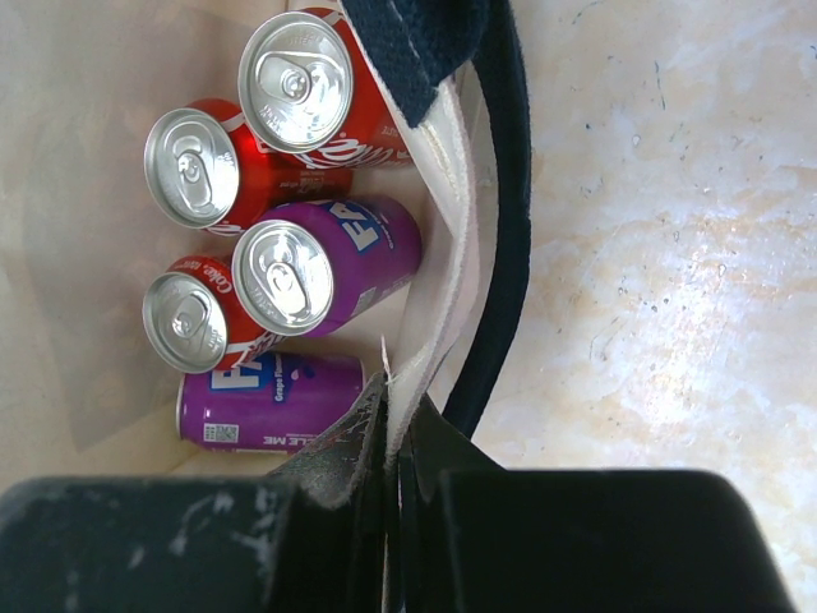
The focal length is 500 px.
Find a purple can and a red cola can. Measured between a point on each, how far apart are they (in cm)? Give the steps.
Purple can: pixel (322, 261), depth: about 21.9 cm
Red cola can: pixel (213, 179), depth: about 22.6 cm
Gap across the image: about 6.3 cm
Depth gap = 22.6 - 21.9 = 0.7 cm
Total distance = sqrt(gap across the image^2 + depth gap^2) = sqrt(6.3^2 + 0.7^2) = 6.3 cm
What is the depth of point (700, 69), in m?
0.248
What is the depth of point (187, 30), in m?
0.259
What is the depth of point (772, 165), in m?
0.248
